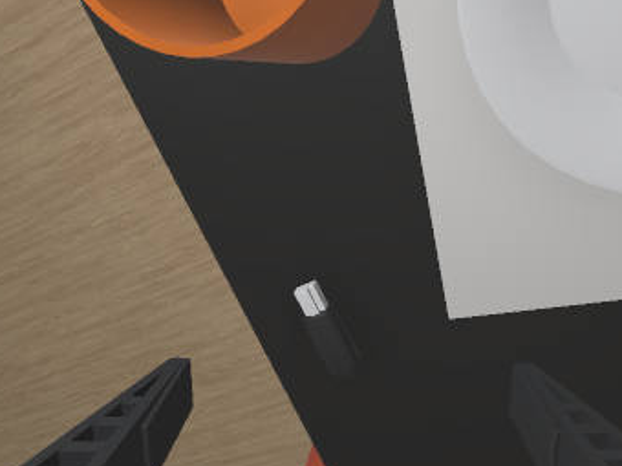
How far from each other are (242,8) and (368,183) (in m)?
0.101

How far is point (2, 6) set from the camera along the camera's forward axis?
4.031 ft

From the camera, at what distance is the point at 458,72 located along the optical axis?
22.2 cm

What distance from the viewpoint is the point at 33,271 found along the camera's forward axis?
1.446 m

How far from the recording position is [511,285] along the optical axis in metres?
0.246

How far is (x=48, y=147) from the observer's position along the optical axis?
1316mm

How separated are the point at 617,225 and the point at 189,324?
1269 mm

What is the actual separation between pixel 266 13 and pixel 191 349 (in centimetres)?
128.1

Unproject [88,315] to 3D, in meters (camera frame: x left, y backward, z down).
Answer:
(0.604, -1.449, 0.223)

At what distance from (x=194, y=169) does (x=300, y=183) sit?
0.187 feet

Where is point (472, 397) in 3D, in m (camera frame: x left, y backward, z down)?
(-0.088, -0.270, 0.089)

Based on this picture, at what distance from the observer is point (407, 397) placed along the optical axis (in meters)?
0.280

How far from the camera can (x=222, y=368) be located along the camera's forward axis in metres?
1.400

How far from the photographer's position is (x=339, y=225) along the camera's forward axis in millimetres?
258

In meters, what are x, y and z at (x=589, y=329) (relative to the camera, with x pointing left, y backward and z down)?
(-0.140, -0.244, 0.049)

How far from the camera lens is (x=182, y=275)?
1340mm
